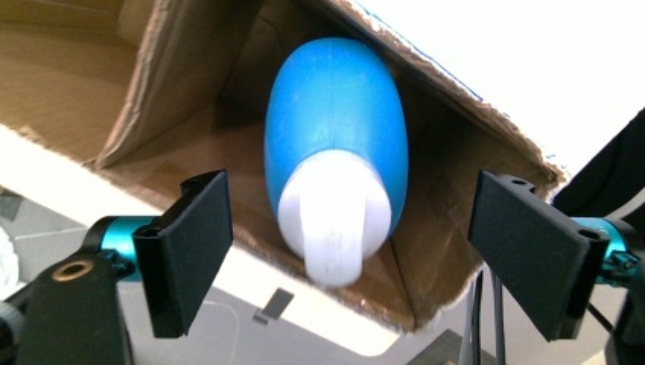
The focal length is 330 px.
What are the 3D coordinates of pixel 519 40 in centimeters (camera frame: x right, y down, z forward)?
(15.0, -10.9, 25.0)

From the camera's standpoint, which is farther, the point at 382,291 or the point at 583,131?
the point at 583,131

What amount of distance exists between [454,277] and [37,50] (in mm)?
237

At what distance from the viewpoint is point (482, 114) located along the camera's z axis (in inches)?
4.60

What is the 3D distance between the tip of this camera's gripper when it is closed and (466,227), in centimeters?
7.7

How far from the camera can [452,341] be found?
1.302m

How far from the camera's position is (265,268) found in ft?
1.180

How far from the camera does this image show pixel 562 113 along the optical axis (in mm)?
270

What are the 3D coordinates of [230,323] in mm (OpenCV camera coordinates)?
(-343, 523, 1224)

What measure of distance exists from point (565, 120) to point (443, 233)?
187 millimetres

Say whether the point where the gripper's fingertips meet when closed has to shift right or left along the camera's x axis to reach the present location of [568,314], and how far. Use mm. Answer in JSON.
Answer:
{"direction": "right", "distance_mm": 42}

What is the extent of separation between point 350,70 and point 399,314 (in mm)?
114

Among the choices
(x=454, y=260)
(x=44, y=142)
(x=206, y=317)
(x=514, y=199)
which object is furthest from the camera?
(x=206, y=317)

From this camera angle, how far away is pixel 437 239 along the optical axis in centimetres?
17.6

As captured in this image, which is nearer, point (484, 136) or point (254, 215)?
point (254, 215)

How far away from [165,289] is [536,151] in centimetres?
12.3

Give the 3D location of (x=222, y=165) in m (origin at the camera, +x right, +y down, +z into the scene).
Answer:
(-0.053, -0.009, 0.176)

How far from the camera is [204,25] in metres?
0.145

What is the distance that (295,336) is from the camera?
4.042 feet

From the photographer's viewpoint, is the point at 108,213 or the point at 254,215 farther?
the point at 108,213

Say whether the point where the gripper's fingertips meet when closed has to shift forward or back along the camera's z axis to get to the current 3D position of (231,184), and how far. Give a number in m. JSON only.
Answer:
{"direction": "forward", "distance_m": 0.052}

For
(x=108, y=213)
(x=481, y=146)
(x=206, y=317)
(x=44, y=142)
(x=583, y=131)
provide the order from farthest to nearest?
(x=206, y=317), (x=108, y=213), (x=583, y=131), (x=481, y=146), (x=44, y=142)

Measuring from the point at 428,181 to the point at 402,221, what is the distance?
31 millimetres

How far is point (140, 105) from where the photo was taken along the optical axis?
0.117 m

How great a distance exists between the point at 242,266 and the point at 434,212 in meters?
0.238

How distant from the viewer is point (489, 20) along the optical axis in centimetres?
24.6

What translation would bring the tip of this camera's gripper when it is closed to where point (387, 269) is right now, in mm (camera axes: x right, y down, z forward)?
(27, 42, 72)
